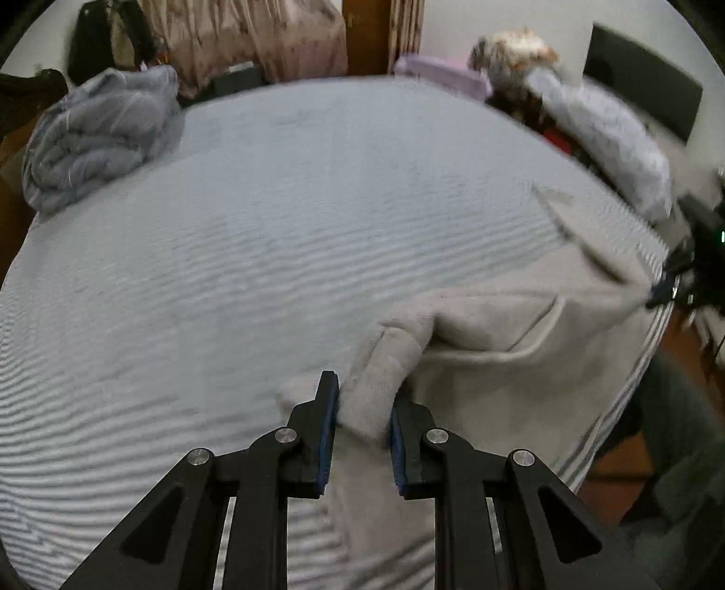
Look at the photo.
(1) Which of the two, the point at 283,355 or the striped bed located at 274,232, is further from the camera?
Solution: the striped bed located at 274,232
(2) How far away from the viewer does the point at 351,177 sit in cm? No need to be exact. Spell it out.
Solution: fifty centimetres
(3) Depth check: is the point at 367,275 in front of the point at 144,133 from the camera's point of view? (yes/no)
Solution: yes
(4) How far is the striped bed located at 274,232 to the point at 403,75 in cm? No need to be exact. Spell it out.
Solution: three hundred five centimetres
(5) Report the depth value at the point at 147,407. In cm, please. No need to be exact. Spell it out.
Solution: twenty-three centimetres
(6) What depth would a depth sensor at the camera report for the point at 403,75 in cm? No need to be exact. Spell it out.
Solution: two hundred thirty-nine centimetres
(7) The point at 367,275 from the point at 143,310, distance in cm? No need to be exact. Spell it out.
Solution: thirty centimetres
